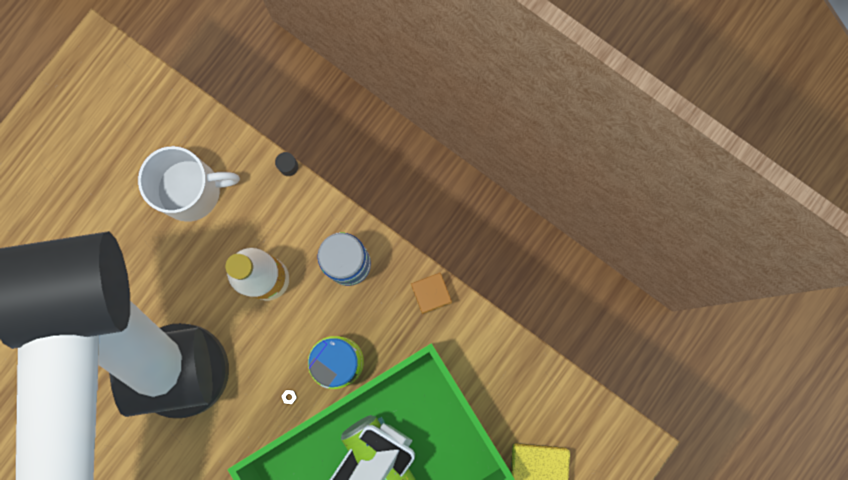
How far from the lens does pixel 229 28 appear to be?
2.313 meters

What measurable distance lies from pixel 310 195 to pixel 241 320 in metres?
0.197

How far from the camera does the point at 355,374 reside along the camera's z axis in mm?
1404

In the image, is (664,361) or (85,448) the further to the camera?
(664,361)

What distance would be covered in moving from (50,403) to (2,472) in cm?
52.2

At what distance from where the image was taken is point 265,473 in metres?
1.471

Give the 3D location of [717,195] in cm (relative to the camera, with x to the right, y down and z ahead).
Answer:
(36.0, -5.5, 133.0)

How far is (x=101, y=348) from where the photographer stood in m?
1.109

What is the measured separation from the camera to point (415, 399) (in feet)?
4.857

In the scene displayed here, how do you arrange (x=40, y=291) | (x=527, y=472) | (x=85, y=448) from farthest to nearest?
(x=527, y=472) > (x=85, y=448) > (x=40, y=291)

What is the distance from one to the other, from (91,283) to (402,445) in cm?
51.7

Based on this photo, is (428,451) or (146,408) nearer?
(146,408)

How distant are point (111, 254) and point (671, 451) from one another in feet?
2.688

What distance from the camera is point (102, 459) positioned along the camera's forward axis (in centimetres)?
147.7

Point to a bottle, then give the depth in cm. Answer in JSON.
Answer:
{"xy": [257, 274], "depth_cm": 132.1}

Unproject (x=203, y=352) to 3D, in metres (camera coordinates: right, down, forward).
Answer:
(-0.282, 0.144, 1.385)

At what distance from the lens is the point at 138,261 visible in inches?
59.21

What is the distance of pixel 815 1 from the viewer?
2.312 metres
